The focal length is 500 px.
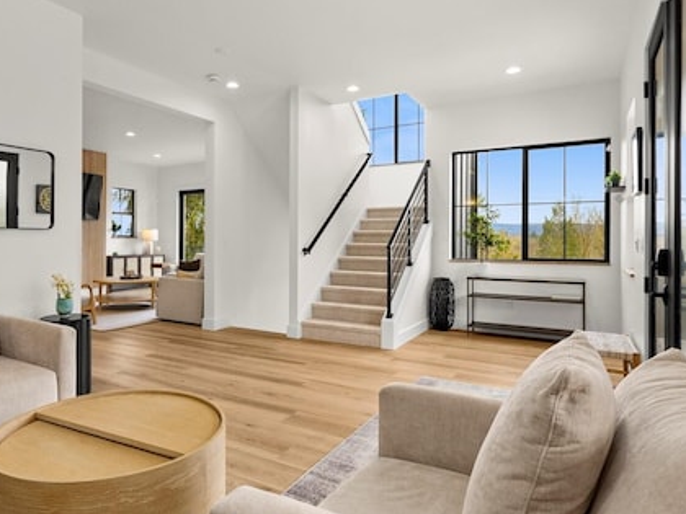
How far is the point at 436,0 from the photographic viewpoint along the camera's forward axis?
11.7 feet

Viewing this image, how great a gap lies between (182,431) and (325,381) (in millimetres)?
2187

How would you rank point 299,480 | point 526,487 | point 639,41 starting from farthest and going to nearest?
point 639,41, point 299,480, point 526,487

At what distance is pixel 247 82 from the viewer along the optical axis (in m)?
5.22

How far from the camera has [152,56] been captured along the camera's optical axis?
4.34m

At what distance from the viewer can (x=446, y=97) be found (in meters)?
6.05

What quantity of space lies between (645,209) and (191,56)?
3738 millimetres

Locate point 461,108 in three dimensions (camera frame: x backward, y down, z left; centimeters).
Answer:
(-633, -185, -144)

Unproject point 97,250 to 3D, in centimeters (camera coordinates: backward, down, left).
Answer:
(-865, -12, 448)

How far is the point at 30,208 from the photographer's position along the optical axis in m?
3.25

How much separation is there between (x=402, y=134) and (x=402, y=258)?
2843mm

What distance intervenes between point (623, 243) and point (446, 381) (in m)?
2.32

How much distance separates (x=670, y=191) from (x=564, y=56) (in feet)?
9.55

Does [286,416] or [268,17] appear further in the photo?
[268,17]

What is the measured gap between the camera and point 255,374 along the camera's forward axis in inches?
160

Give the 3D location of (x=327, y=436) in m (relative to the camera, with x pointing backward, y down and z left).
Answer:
(-2.85, 1.00, 0.10)

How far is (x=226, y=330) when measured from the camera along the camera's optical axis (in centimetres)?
591

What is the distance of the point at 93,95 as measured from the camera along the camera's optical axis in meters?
5.59

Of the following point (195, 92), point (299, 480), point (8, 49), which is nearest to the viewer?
point (299, 480)

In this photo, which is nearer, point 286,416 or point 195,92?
point 286,416

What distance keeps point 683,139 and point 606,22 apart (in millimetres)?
2318

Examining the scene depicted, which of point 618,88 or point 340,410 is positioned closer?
point 340,410

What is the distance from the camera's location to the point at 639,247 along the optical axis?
12.0 ft
